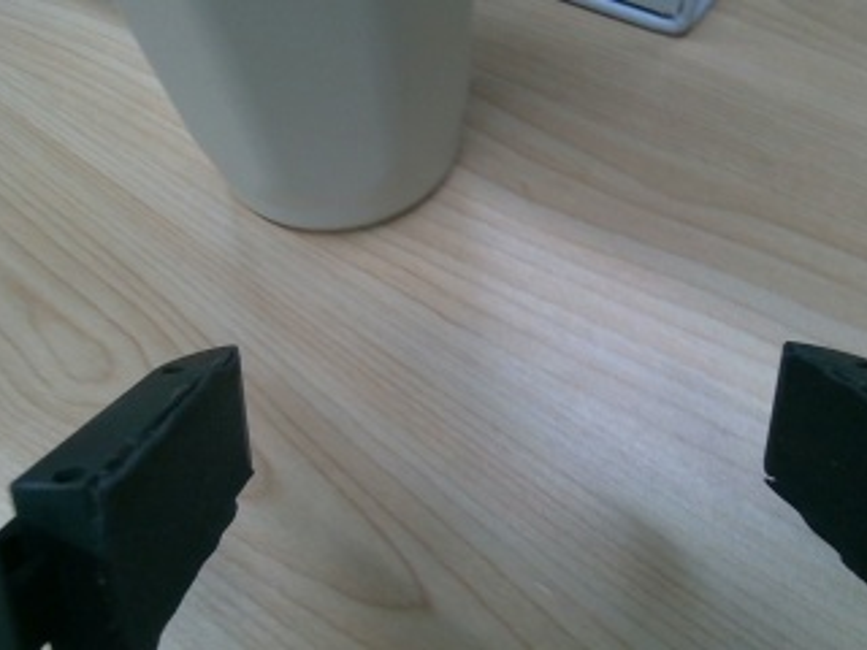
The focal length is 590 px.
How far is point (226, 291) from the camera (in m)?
0.148
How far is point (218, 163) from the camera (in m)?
0.146
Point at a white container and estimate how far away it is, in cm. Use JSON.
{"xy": [318, 85], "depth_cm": 11.6}
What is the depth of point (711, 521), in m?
0.118
